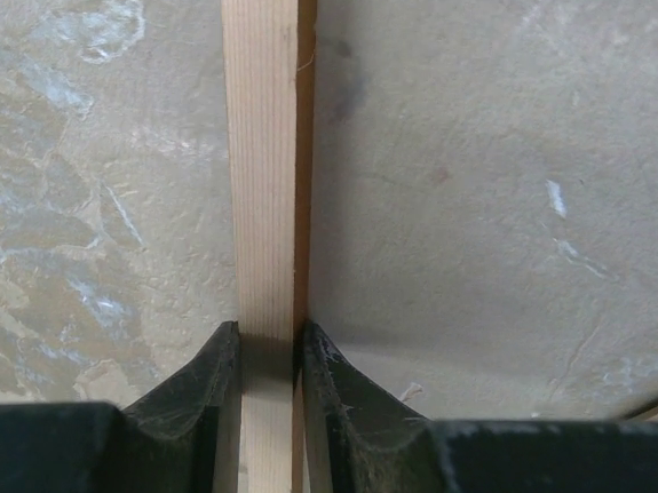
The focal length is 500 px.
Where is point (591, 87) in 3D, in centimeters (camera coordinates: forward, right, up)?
(10.8, 5.4, 3.3)

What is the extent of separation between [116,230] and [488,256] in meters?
0.10

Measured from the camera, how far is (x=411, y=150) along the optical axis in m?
0.12

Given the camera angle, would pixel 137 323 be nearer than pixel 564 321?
No

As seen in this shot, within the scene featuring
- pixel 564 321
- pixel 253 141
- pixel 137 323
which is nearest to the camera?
pixel 253 141

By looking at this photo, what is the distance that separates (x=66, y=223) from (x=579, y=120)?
0.14 meters

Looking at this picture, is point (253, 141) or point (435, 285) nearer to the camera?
point (253, 141)

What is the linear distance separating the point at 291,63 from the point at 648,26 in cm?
6.9

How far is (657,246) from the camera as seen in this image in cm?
12.2

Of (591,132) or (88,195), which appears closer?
(591,132)

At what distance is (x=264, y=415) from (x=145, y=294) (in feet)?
0.18

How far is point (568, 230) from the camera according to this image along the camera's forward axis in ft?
0.41

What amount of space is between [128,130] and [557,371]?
0.14m

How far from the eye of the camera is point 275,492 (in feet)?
0.51

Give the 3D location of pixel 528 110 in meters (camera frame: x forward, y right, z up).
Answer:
(0.112, 0.043, 0.029)

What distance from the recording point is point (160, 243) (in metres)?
0.14

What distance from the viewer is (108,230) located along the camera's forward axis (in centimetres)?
14.5

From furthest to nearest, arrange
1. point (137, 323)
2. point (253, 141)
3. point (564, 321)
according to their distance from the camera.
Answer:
point (137, 323) > point (564, 321) > point (253, 141)

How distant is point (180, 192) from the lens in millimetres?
134

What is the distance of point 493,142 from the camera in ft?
0.38

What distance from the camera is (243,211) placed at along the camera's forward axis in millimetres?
115

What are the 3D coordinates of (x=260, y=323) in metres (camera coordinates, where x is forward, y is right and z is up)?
(0.127, -0.018, -0.020)

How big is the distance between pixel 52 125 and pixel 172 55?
0.04 m
